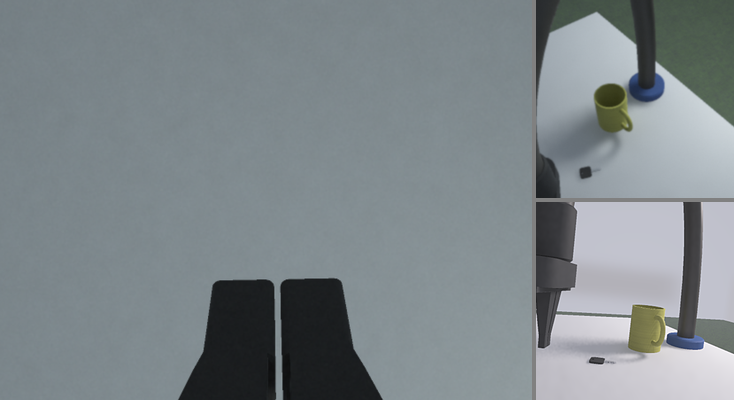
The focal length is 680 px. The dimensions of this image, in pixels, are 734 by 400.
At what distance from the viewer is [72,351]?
161 millimetres

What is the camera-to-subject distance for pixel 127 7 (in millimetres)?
127

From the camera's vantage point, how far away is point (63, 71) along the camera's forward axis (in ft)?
0.43

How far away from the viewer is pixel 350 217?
5.70 inches

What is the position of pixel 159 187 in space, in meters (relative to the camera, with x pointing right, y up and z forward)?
(-0.022, 0.003, 0.143)

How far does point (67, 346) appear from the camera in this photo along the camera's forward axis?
161 mm

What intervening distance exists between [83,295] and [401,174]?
0.08m

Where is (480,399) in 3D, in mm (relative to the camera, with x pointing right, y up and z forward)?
(53, -49, 165)

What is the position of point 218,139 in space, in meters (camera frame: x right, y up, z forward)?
(-0.010, 0.012, 0.138)

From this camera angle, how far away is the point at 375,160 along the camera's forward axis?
0.14 metres

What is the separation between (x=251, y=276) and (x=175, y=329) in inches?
0.90

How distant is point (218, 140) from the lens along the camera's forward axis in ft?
0.45

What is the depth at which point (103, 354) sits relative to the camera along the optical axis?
0.16 meters

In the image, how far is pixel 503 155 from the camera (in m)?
0.14

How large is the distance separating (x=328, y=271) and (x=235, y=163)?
1.29 inches

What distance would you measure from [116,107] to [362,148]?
50 mm
